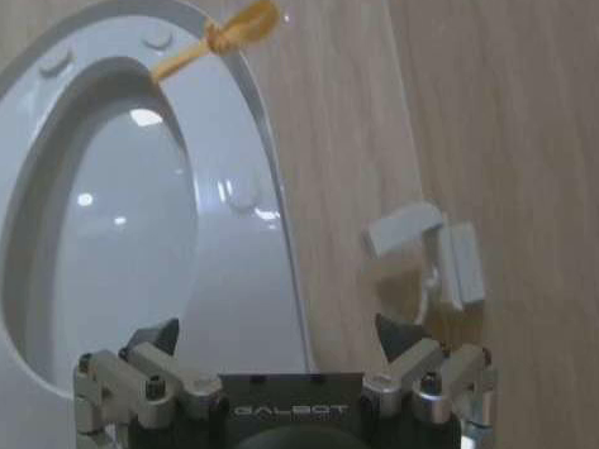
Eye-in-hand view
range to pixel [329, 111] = 68.1 centimetres
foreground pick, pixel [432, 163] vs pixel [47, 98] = Pixel [47, 98]
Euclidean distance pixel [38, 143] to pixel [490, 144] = 50.8 centimetres
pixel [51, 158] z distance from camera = 46.5 centimetres
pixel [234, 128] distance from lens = 42.6 centimetres
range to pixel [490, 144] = 45.0 centimetres
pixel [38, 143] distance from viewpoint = 44.8 centimetres
